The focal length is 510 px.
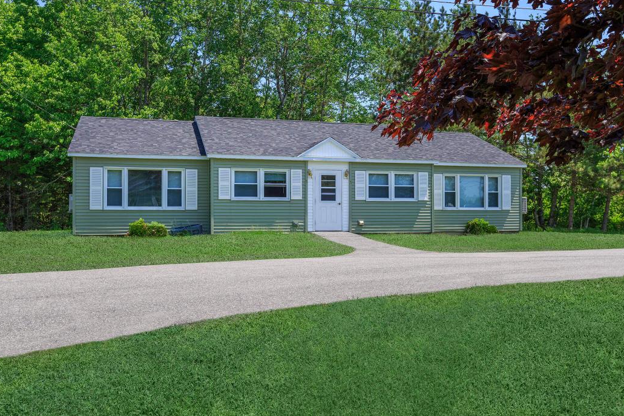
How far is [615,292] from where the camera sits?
22.1 ft

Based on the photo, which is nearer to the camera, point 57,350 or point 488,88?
point 488,88

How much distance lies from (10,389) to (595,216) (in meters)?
28.4

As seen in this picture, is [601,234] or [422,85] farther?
[601,234]

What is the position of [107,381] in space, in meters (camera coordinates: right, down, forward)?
(-1.56, 1.32, 3.94)

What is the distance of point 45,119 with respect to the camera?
2222 centimetres

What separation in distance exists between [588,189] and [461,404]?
2370cm

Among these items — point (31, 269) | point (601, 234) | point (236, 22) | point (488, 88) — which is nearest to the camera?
point (488, 88)

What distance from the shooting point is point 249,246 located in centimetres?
1319

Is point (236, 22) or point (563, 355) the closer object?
point (563, 355)

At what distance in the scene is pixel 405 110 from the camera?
293cm

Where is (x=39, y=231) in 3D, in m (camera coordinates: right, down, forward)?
(-9.21, 0.80, 17.50)

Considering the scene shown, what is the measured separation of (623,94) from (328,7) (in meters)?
30.0

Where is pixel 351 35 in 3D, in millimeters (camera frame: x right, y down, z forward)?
(2402, -10499, 30822)

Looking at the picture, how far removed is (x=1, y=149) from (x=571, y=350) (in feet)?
80.9

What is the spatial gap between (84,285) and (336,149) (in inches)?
445

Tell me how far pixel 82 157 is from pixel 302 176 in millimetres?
7090

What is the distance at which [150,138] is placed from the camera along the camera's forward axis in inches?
711

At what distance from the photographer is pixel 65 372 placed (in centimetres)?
412

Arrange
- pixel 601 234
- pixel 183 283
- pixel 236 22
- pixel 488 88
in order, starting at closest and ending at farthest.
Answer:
pixel 488 88, pixel 183 283, pixel 601 234, pixel 236 22

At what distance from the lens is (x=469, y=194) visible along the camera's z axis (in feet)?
63.6

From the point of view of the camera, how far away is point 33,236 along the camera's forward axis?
50.3ft

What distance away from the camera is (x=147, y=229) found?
51.7 feet
